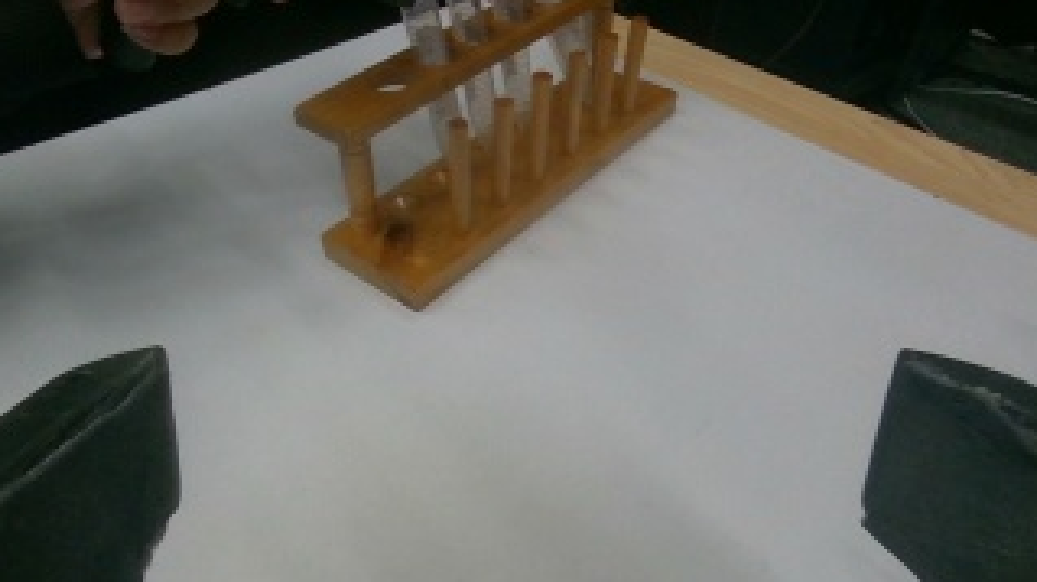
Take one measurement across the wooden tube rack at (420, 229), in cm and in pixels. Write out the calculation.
Physical size ≈ 9.8 cm
Edges: (450, 38), (538, 216)
Size in the image = √((538 - 450)² + (216 - 38)²) = 199 px
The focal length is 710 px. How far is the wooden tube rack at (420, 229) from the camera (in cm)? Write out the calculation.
Distance from the camera = focal length · physical size / size in the image = 710 · 9.8 / 199 = 35.0 cm
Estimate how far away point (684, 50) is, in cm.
56.1
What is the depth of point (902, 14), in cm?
141.1
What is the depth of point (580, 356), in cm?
30.9
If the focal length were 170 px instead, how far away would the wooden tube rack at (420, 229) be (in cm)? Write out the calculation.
Distance from the camera = focal length · physical size / size in the image = 170 · 9.8 / 199 = 8.4 cm
